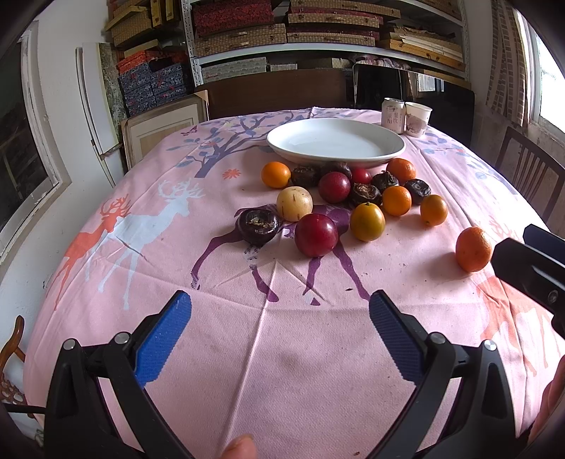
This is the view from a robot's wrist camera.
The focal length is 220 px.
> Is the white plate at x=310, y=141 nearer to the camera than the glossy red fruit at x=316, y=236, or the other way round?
Between the glossy red fruit at x=316, y=236 and the white plate at x=310, y=141, the one closer to the camera is the glossy red fruit.
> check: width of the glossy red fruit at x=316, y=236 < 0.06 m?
yep
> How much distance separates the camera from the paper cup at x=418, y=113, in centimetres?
The paper cup at x=418, y=113 is at a depth of 39.2 cm.
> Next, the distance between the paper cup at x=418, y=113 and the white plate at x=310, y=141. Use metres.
The paper cup at x=418, y=113 and the white plate at x=310, y=141 are 0.296 m apart.
